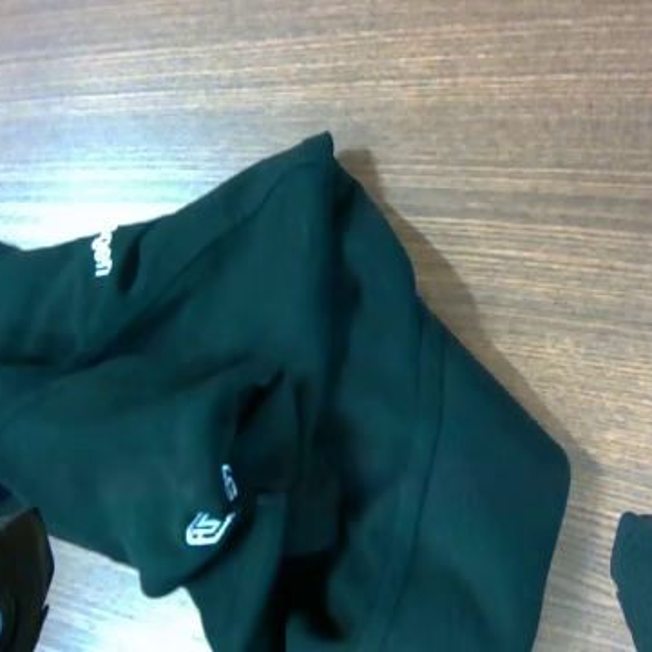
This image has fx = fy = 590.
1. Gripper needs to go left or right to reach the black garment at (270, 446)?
For alignment with the black garment at (270, 446), the direction of travel is left.
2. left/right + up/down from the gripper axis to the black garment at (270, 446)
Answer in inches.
To line the gripper up with the black garment at (270, 446) in its own frame, it should move 1.2in to the left and 2.8in down.
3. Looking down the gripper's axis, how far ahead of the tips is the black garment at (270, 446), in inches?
The gripper's remaining advance to be level with the black garment at (270, 446) is 4.8in.
